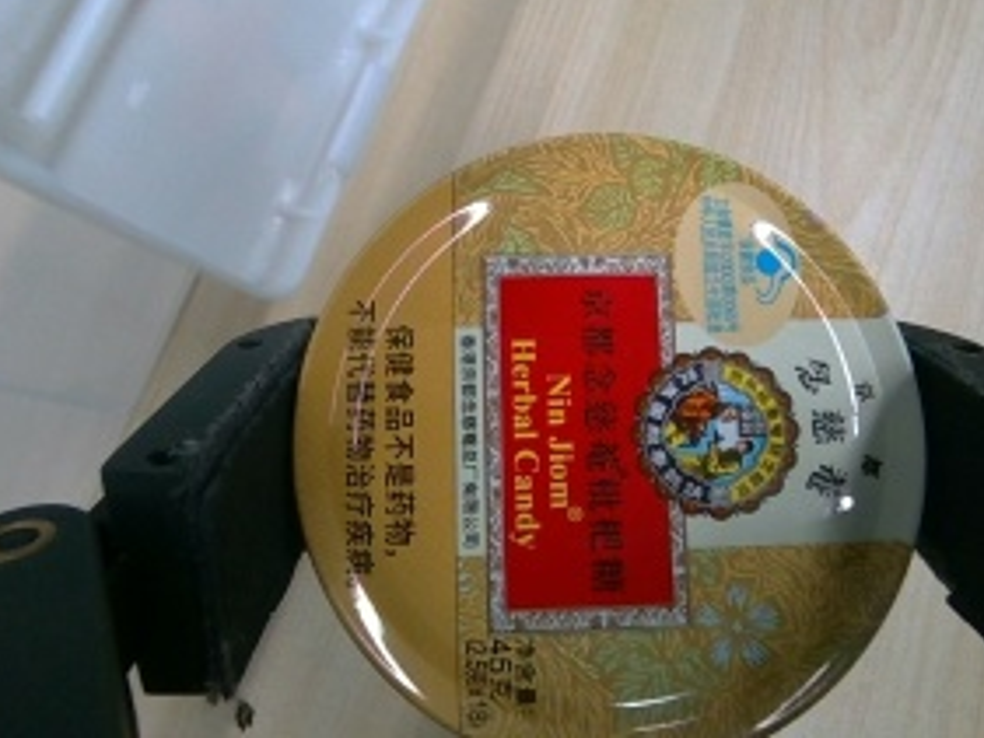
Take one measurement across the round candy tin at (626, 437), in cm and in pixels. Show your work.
Actual size ≈ 6.6 cm
Edges: (299, 437), (922, 437)
Size in pixels = 922 - 299 = 623 px
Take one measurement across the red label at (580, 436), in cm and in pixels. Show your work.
Actual size ≈ 3.4 cm
Edges: (572, 277), (590, 606)
Size in pixels = √((590 - 572)² + (606 - 277)²) = 329 px
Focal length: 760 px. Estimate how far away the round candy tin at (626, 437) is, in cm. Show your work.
Depth = focal length · actual size / size in pixels = 760 · 6.6 / 623 = 8.1 cm
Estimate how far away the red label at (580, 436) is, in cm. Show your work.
Depth = focal length · actual size / size in pixels = 760 · 3.4 / 329 = 7.9 cm
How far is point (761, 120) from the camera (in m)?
0.193
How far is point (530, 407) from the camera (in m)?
0.079
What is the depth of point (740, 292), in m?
0.081
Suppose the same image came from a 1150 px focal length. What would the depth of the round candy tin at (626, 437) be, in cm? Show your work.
Depth = focal length · actual size / size in pixels = 1150 · 6.6 / 623 = 12.2 cm
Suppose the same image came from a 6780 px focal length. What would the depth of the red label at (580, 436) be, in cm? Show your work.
Depth = focal length · actual size / size in pixels = 6780 · 3.4 / 329 = 70.1 cm
